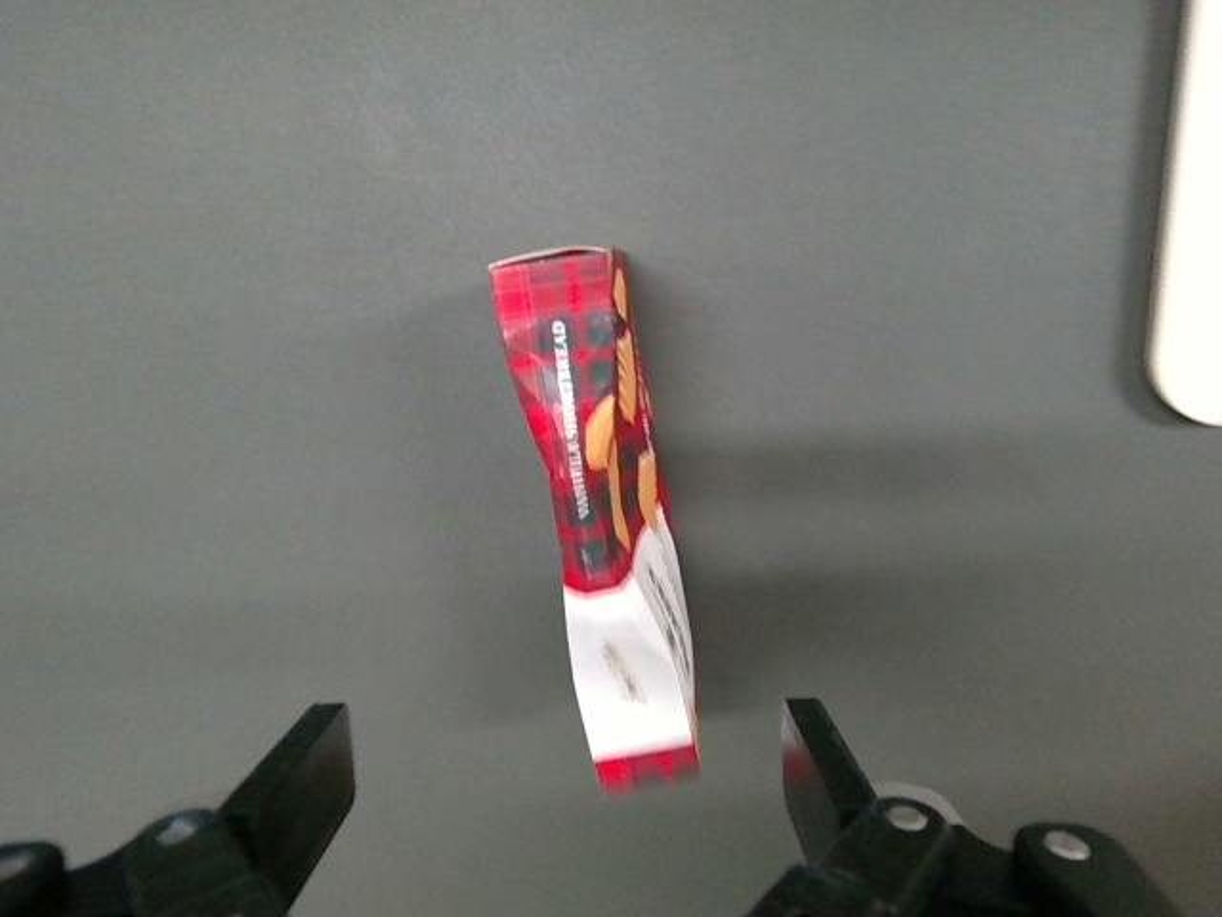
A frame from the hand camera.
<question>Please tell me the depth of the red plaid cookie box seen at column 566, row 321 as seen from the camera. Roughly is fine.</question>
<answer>About 251 mm.</answer>
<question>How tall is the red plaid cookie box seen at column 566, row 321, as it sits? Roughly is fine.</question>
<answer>About 108 mm.</answer>
